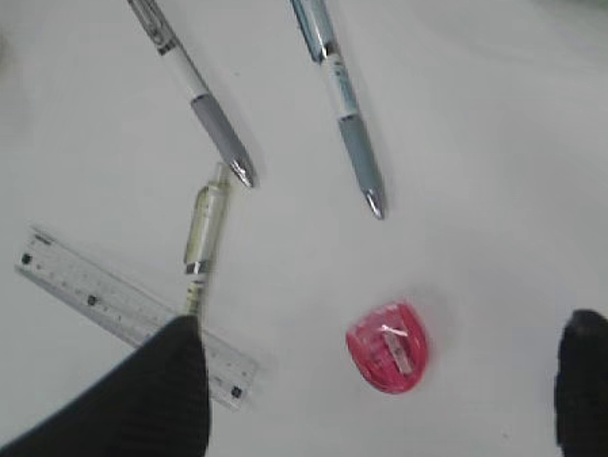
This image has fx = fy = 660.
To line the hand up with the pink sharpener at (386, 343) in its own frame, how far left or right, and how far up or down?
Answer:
It's 0.007 metres right and 0.137 metres down in the gripper's frame.
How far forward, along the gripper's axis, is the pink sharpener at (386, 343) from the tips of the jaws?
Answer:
0.177 metres in the pointing direction.
